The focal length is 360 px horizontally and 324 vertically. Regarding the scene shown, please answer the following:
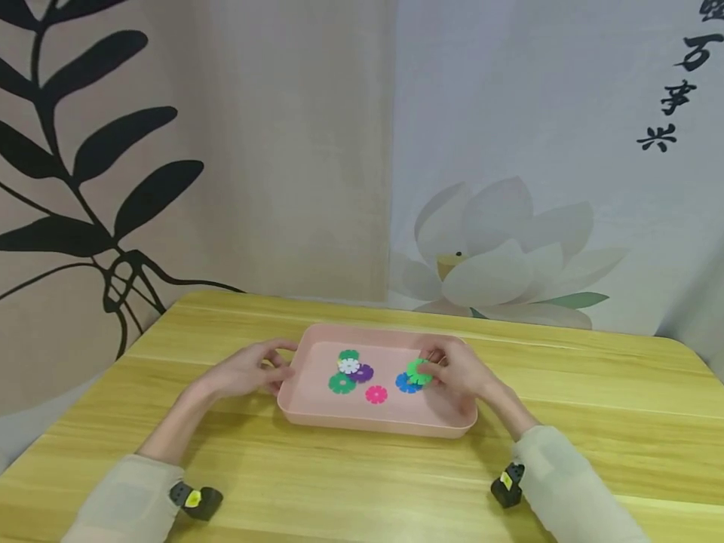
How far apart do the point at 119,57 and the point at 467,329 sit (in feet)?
2.19

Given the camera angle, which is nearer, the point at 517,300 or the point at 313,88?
the point at 313,88

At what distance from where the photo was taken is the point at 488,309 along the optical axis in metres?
0.68

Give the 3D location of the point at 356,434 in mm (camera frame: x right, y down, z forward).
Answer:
(-7, 240, 483)

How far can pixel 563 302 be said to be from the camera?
64.5 centimetres

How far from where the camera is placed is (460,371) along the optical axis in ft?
1.51

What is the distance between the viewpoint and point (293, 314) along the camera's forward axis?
2.220 ft

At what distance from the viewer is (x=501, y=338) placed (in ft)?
2.12

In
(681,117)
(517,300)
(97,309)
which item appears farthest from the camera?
(517,300)

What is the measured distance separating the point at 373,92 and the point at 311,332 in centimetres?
41.6

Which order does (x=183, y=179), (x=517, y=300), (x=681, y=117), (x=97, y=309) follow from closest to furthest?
1. (x=681, y=117)
2. (x=97, y=309)
3. (x=183, y=179)
4. (x=517, y=300)

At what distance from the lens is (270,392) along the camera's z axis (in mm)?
524

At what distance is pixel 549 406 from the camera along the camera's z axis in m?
0.51

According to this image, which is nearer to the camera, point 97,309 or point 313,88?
point 313,88

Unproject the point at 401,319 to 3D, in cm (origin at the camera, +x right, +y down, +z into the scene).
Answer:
(7.5, 9.9, 66.8)

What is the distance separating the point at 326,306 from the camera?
0.71 meters

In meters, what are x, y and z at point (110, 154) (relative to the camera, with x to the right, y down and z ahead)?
(-0.334, -0.173, 0.525)

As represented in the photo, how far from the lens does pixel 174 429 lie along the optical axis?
15.19 inches

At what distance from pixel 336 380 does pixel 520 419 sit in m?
0.27

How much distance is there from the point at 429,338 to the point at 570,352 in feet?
0.86

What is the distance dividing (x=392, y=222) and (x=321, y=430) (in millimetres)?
357

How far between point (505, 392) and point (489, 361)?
0.17m

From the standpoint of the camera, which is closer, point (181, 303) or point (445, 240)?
point (445, 240)
